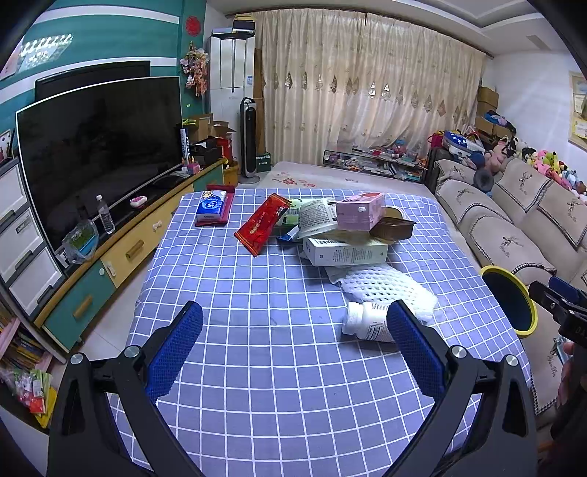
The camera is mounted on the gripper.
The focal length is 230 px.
Length of the straight line joining pixel column 324, row 185 and the white box located at column 347, row 251? Measure in m. A rough figure will do. My estimate is 1.8 metres.
Checking: how far is pixel column 260, row 122 from my camera right now? Measure in m. A rough figure will do. 2.5 metres.
Which is closest to the camera between the pink carton located at column 361, row 211 and the paper cup located at column 317, row 218? The pink carton is closer to the camera.
Give me the range from the camera to the red wrapper located at column 262, row 224. Measure in m. A rough figure will do. 0.4 metres or so.
At what distance from the camera does the white box located at column 347, row 251 appear? Measure in m. A rough figure will do. 0.3 metres or so.
Camera distance of the brown tray located at column 392, row 228? Measure in m. A rough figure will do. Approximately 0.3 metres.
If I'm looking through this camera, how far away is the small white bottle located at column 363, row 321? Measure in m. A rough figure will do. I'd estimate 0.2 metres.
